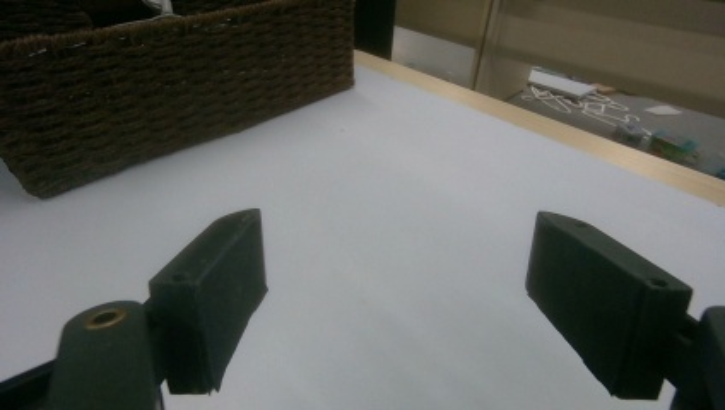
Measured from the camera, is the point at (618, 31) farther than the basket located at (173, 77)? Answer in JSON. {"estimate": true}
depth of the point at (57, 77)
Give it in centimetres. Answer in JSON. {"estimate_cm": 28.7}
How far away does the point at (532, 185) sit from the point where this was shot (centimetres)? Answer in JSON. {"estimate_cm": 34.4}
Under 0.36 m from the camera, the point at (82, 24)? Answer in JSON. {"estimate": false}
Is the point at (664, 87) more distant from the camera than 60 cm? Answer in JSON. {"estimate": true}
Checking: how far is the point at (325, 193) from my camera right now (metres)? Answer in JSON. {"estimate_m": 0.330}
